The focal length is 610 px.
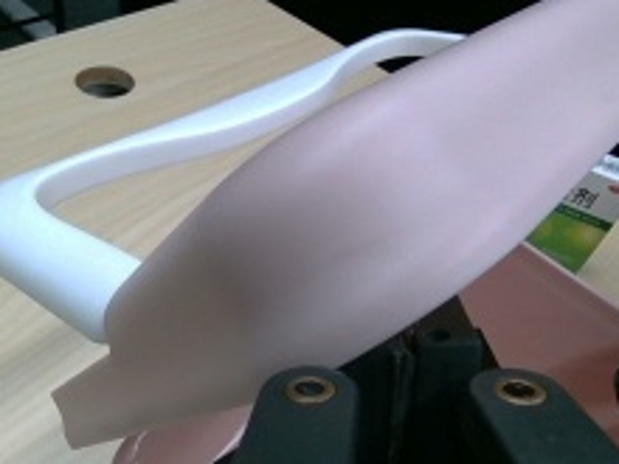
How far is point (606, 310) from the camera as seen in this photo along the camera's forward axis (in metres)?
0.277

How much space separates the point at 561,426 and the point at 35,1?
6.803 ft

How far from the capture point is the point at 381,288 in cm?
7.7

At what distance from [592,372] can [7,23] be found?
5.941 feet

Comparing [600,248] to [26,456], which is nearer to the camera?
[26,456]

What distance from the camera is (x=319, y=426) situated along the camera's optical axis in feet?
0.216

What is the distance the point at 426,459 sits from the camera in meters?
0.083

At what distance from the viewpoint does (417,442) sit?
3.28 inches

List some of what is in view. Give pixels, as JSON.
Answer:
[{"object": "raised lid", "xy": [434, 195]}]

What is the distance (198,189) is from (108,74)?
169 millimetres

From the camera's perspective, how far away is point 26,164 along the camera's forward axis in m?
0.453

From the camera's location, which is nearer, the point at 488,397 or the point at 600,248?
the point at 488,397

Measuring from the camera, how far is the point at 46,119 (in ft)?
1.618

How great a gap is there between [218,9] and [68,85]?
214mm

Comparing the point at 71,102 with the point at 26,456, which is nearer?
the point at 26,456

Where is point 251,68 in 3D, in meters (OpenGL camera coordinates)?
(-0.055, 0.158, -0.604)

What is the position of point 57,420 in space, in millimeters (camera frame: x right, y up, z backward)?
(-133, -100, -320)

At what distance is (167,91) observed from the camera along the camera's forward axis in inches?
21.71
